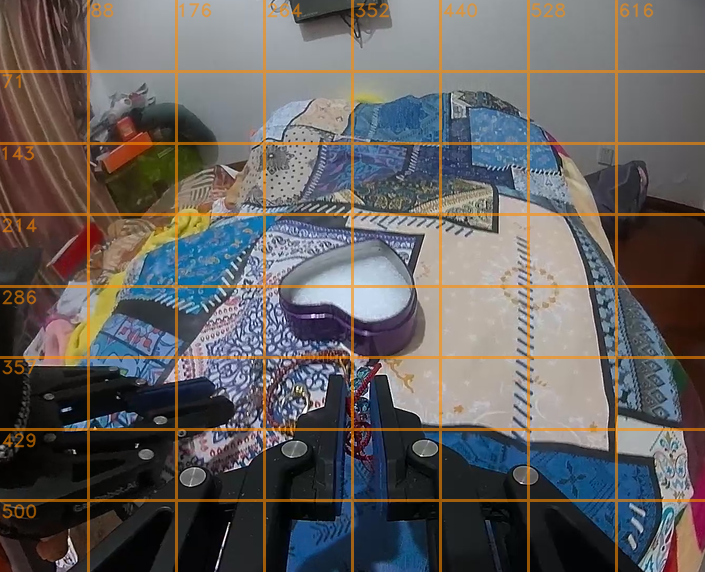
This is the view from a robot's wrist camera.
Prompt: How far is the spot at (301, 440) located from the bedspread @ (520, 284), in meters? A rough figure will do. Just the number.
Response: 0.24

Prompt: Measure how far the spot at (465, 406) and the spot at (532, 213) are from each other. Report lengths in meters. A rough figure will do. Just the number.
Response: 0.26

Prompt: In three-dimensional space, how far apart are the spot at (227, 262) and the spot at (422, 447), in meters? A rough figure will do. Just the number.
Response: 0.34

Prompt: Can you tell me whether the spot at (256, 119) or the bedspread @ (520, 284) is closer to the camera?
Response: bedspread @ (520, 284)

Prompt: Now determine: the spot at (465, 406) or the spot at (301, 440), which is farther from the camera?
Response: spot at (465, 406)

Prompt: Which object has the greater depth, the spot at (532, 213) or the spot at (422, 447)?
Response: spot at (532, 213)

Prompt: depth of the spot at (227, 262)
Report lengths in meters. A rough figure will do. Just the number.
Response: 0.36

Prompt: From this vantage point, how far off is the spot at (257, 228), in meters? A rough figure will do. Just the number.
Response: 0.40

